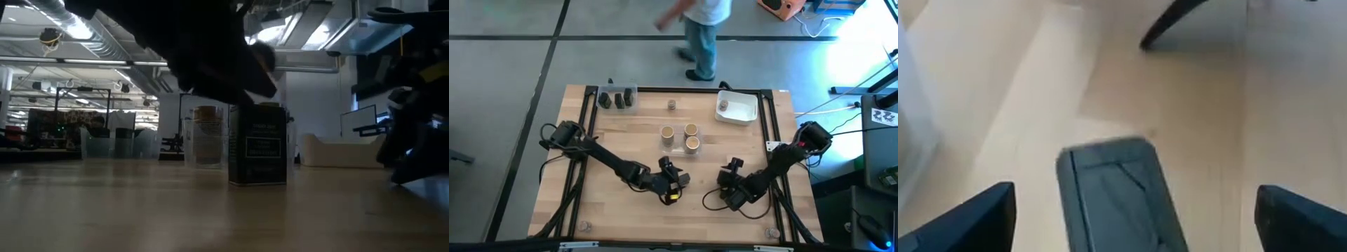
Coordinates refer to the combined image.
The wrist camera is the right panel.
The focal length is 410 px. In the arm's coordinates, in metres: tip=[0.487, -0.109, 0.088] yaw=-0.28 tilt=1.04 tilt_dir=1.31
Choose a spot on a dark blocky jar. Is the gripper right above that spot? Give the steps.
Dark blocky jar: pixel (1125, 235)
Going straight down, the gripper lands at: (1125, 208)
Error right in the image ≈ 0.000 m
Error up in the image ≈ -0.007 m
Image right, in the arm's axes = (cos(yaw), sin(yaw)) = (cos(-0.28), sin(-0.28)) = (0.961, -0.276)
Image up, in the arm's axes = (-sin(yaw), cos(yaw)) = (0.276, 0.961)
Move = error right × image right + error up × image up = 0.000 × (0.961, -0.276) + (-0.007) × (0.276, 0.961) = (-0.002, -0.007) m
Target = tip + move = (0.487, -0.109) + (-0.002, -0.007) = (0.485, -0.116) m
Distance to move = √((-0.002)² + (-0.007)²) = 0.007 m
Lined up (within 0.02 m)? 0.007 < 0.02, so yes
